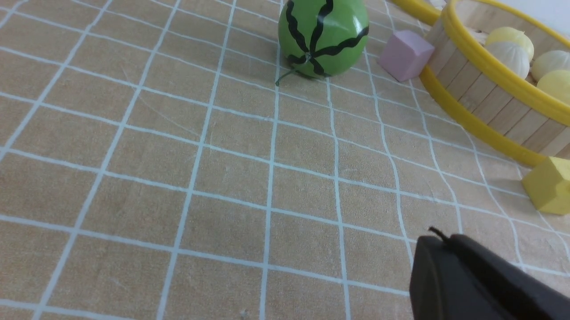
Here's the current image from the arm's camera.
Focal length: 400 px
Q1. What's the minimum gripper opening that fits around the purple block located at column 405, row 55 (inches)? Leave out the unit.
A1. 2

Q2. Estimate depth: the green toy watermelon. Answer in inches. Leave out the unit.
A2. 12

